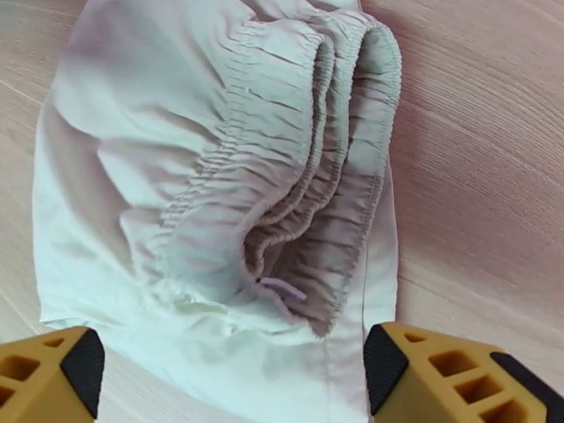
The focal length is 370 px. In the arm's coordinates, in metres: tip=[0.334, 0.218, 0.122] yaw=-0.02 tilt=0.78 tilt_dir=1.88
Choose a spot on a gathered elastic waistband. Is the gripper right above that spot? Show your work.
Gathered elastic waistband: at (304, 154)
Spot straight below the gripper: (275, 320)
Offset right in the image ≈ 0.013 m
Offset up in the image ≈ 0.070 m
Image right, in the arm's axes = (cos(yaw), sin(yaw)) = (cos(-0.02), sin(-0.02)) = (1.000, -0.020)
Image up, in the arm's axes = (-sin(yaw), cos(yaw)) = (0.020, 1.000)
Move = offset right × image right + offset up × image up = 0.013 × (1.000, -0.020) + 0.070 × (0.020, 1.000) = (0.014, 0.070) m
Goal = tip + move = (0.334, 0.218) + (0.014, 0.070) = (0.348, 0.288) m
Distance to move = √(0.014² + 0.070²) = 0.071 m
Lined up (within 0.02 m)? 0.071 ≥ 0.02, so no
